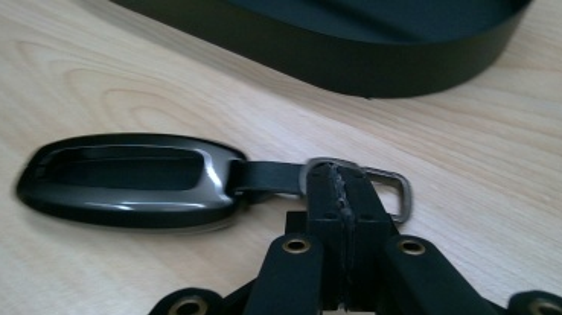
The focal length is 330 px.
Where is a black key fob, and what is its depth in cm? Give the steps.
Location: (136, 180)
Edges: (20, 181), (227, 181)
Size in pixels = 227 - 20 = 207 px
Real size: about 7.9 cm
Depth = focal length * real size / size in pixels = 330 * 7.9 / 207 = 12.6 cm
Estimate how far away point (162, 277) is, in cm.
11.7
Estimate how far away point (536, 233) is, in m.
0.121
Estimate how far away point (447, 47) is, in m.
0.133
